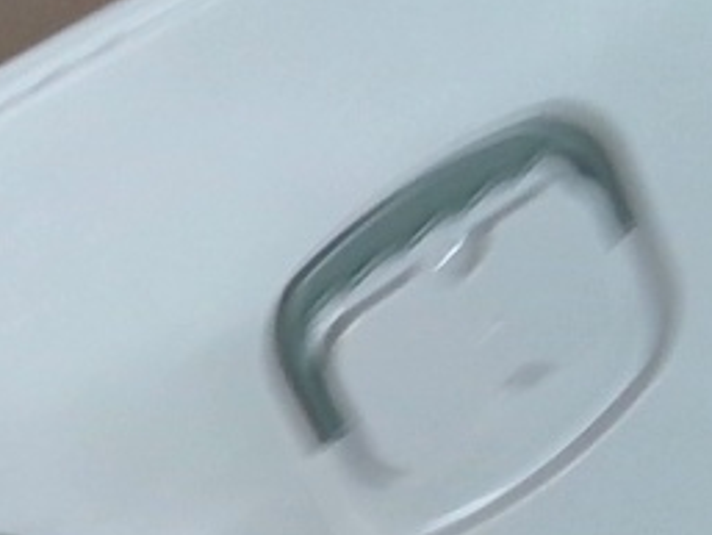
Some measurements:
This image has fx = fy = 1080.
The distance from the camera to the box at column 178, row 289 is 0.26m.
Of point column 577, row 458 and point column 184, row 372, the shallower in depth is point column 184, row 372.
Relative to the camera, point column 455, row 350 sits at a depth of 0.31m.
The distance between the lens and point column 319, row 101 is 0.29m.
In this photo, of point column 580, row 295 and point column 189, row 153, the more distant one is point column 580, row 295.
